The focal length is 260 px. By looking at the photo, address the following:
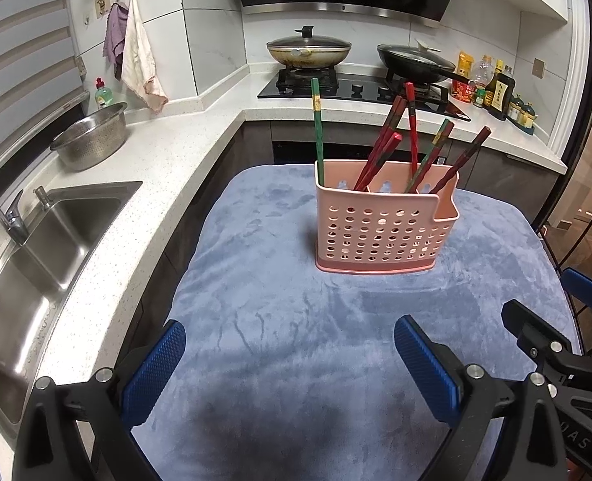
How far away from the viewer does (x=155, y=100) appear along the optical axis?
2.122 ft

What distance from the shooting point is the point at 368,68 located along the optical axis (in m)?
1.002

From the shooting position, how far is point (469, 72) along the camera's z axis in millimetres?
870

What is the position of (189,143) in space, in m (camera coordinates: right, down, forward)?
(-0.254, -0.235, 0.553)

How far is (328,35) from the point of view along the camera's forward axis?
3.021 feet

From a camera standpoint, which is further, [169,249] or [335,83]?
[335,83]

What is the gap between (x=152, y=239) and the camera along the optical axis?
348mm

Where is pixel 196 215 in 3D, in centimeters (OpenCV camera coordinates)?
(-20.4, -5.2, 50.2)

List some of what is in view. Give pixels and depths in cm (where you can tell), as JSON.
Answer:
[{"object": "pink perforated utensil holder", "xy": [383, 231], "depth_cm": 29.5}, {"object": "steel sink", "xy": [36, 257]}, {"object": "blue-grey cloth", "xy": [287, 349], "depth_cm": 28.4}, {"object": "metal colander", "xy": [92, 141], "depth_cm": 48.9}]

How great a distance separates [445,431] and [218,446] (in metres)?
0.254

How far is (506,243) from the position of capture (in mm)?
373

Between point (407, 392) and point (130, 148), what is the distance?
0.808m

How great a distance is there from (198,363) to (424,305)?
0.301 meters

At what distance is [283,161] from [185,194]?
0.478m

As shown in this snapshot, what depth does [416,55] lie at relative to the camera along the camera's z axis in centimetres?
70.4

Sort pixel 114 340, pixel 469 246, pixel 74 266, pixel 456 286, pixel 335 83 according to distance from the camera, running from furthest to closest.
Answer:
pixel 335 83 → pixel 74 266 → pixel 469 246 → pixel 456 286 → pixel 114 340

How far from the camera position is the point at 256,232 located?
0.414m

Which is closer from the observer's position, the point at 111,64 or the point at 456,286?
the point at 456,286
